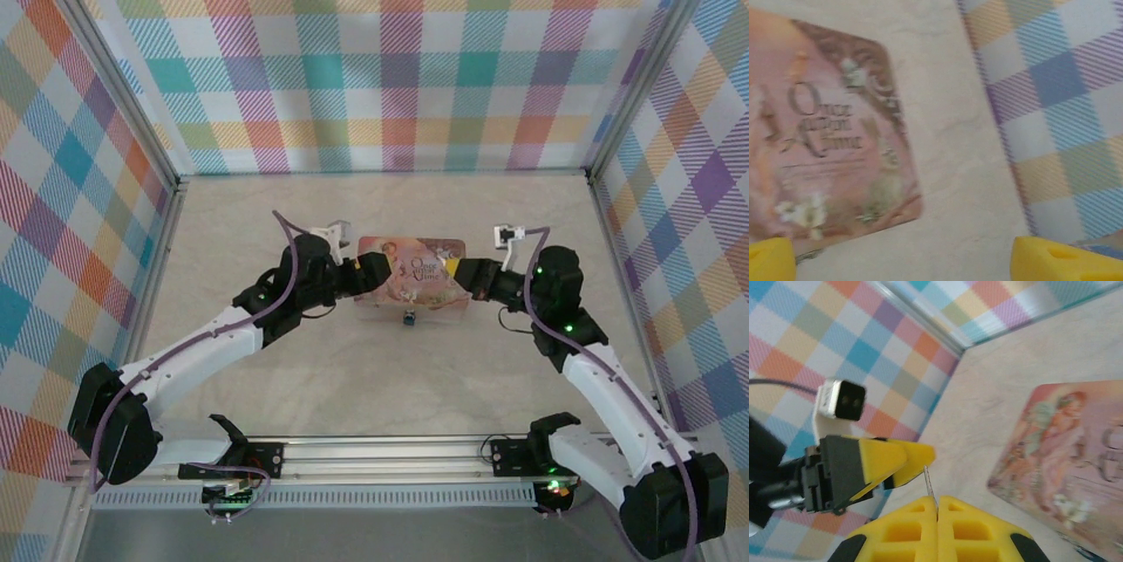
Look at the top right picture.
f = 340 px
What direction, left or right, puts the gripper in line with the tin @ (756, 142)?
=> It's left for the tin @ (756, 142).
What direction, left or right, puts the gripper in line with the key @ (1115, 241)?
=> It's right for the key @ (1115, 241).
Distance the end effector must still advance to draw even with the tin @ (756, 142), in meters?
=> Looks like 0.128 m.
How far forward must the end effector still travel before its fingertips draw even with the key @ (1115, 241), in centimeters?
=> Looks like 7.0 cm.
